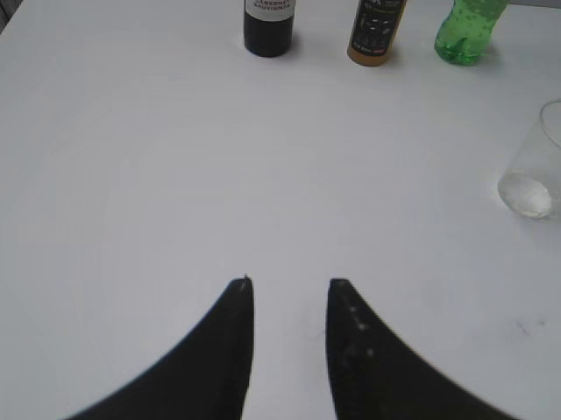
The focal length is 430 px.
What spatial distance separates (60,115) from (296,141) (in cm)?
25.8

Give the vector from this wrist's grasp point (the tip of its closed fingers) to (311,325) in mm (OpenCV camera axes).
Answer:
(21, 69, 222)

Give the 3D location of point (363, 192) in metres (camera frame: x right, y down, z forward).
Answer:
(0.079, -0.006, 0.423)

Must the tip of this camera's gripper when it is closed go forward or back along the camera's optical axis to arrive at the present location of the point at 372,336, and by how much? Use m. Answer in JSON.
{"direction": "back", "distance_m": 0.034}

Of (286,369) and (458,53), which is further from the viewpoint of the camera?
(458,53)

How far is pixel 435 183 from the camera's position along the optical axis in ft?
1.422

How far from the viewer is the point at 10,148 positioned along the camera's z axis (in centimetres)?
43.9

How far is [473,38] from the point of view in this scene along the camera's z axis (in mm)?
520

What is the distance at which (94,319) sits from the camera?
338 millimetres

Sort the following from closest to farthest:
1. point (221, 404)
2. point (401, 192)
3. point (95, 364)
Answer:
1. point (221, 404)
2. point (95, 364)
3. point (401, 192)

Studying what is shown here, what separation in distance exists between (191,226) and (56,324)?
0.130m

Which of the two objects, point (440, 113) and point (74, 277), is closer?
point (74, 277)

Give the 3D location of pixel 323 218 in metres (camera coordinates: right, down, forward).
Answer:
(0.038, 0.019, 0.403)

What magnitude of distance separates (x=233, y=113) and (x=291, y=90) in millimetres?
78

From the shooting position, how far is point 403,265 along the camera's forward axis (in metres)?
0.377

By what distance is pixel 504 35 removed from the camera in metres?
0.593

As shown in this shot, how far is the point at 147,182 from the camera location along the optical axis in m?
0.421

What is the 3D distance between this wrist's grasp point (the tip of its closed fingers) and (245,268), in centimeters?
25.3

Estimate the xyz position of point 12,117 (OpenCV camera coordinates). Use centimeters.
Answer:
(-29.0, -8.6, 46.5)

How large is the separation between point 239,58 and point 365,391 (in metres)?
0.521

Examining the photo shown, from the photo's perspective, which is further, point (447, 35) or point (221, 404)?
point (447, 35)

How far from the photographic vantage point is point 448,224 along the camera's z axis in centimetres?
40.4

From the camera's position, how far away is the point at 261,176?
43.1cm

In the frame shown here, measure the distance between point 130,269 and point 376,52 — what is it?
1.224ft

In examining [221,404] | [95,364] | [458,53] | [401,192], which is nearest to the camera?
[221,404]

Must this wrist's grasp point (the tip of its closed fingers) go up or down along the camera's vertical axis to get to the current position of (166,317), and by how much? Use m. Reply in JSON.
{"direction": "down", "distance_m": 0.062}

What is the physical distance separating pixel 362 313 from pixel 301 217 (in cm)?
30.7
